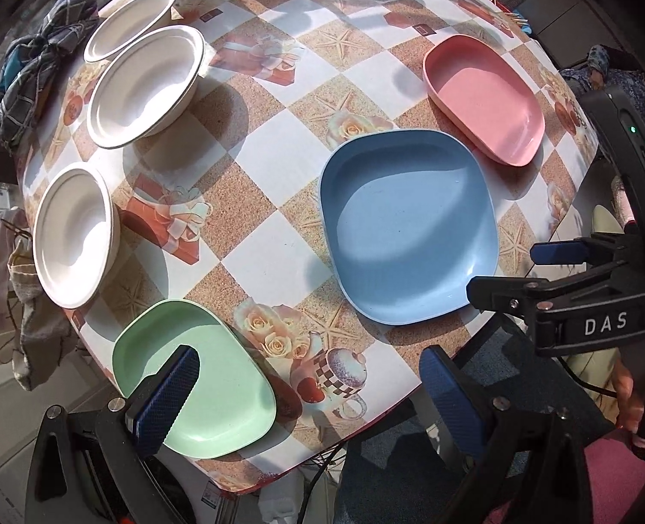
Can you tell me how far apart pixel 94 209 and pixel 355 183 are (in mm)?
231

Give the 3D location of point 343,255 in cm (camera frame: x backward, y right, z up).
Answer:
(-18.9, 1.5, 0.5)

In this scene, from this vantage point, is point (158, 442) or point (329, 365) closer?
point (158, 442)

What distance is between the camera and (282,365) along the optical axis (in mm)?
193

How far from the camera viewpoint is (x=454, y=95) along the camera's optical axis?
0.183m

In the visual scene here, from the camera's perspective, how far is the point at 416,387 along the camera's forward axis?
7.95 inches

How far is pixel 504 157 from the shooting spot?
186mm

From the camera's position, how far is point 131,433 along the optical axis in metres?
0.049

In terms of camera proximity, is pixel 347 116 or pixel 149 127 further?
pixel 347 116

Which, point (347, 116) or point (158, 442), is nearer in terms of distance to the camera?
point (158, 442)

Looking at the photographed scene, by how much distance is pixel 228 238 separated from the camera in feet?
0.604

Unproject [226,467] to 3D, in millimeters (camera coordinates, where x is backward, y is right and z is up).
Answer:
(-193, -95, -208)

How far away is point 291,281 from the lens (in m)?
0.189

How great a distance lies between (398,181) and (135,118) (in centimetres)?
22.9

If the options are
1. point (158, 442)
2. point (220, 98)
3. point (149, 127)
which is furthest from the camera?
point (220, 98)

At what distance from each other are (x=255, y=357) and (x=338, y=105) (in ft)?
0.682

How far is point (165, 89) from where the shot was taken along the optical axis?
160mm

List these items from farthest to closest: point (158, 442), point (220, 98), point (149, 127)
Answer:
point (220, 98) > point (149, 127) > point (158, 442)

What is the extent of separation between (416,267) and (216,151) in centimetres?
17.7

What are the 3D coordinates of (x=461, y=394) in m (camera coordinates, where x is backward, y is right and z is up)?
(-0.069, 0.046, -0.042)

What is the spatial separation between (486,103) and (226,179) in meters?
0.246

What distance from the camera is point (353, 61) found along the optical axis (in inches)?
6.97
